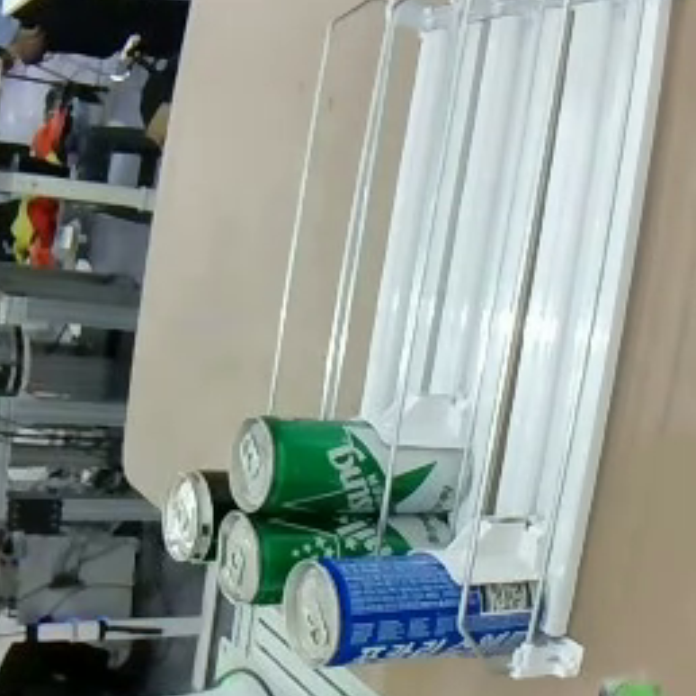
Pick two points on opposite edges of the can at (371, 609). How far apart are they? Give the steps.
True size ~ 13.1 cm
Opposite edges: (284, 614), (534, 601)
Size in the image = sqrt((534 - 284)**2 + (614 - 601)**2) = 250 px
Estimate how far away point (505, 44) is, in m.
0.56
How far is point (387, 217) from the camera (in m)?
0.67
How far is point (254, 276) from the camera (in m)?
0.84
